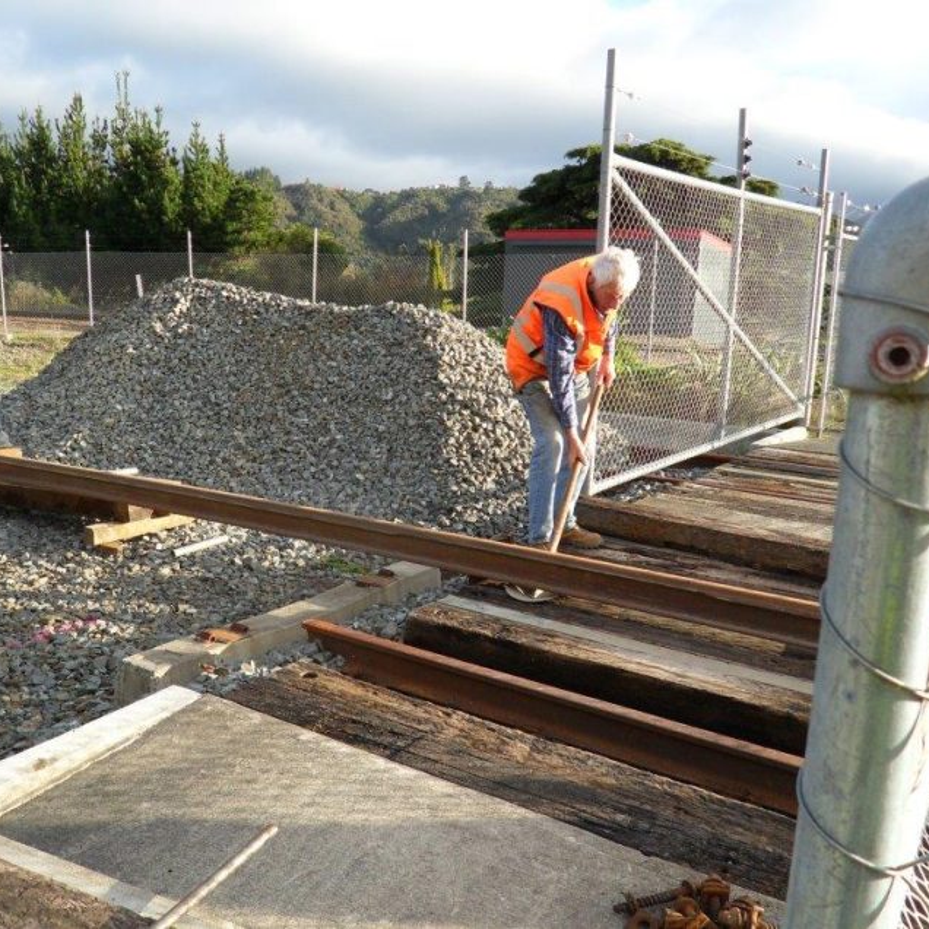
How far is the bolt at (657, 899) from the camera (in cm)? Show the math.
Opposite edges: (612, 908), (693, 889)
Physical size ≈ 21.4 cm
Apparent size = √((693 - 612)² + (908 - 889)²) = 83 px
Focal length ≈ 1050 px
Depth = focal length × physical size / apparent size = 1050 × 21.4 / 83 = 270.7 cm
